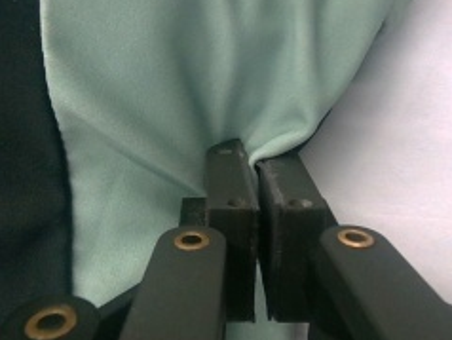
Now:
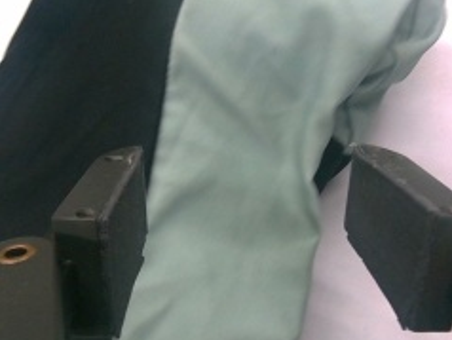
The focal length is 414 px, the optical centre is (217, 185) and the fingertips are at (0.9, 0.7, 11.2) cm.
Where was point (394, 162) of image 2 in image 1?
[277, 159]
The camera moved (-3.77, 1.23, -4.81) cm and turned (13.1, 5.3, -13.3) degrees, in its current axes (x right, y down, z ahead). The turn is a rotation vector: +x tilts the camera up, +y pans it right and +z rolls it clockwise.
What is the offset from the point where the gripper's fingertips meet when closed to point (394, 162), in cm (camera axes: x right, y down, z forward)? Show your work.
Same point in image 1: (277, 159)
Lens distortion: small
With the camera's turn undone = (277, 159) rotated by (-13.1, -5.3, 13.3) degrees = (232, 264)
Parallax in x = 232 - 394 = -162 px
Pixels from centre = 232 - 217 = 15 px
Depth = (focal length * move right - pixels from centre * move ahead) / parallax = (414 * (-3.77) - 15 * (-4.81)) / (-162) = (-1560.78 - (-72.15)) / (-162) = -1488.63 / (-162) = 9.2 cm
Right of the camera = (x - centre x) * depth / focal length = (394 - 217) * 9.2 / 414 = 3.9 cm
Down from the camera = (y - centre y) * depth / focal length = (162 - 185) * 9.2 / 414 = -0.5 cm
From the fingertips = (right, down, depth) - fingertips = (3.9, -0.5, 9.2) - (0.9, 0.7, 11.2) = (3.0, -1.2, -2.0) cm
Is that point where the fingertips would close? maybe
